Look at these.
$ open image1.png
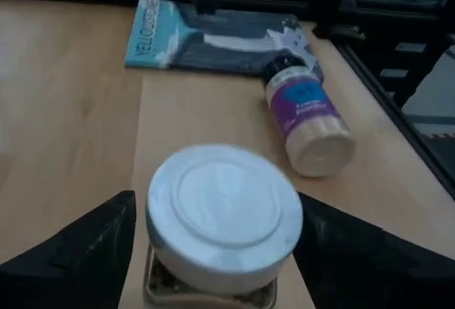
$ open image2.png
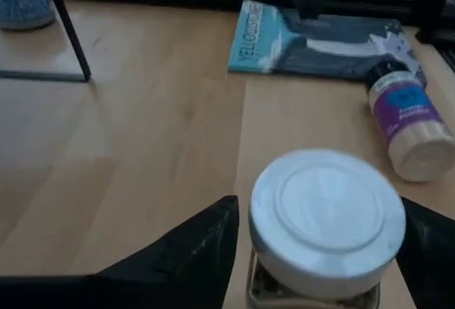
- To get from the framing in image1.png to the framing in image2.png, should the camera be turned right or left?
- Left.
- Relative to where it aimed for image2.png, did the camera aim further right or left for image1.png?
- Right.
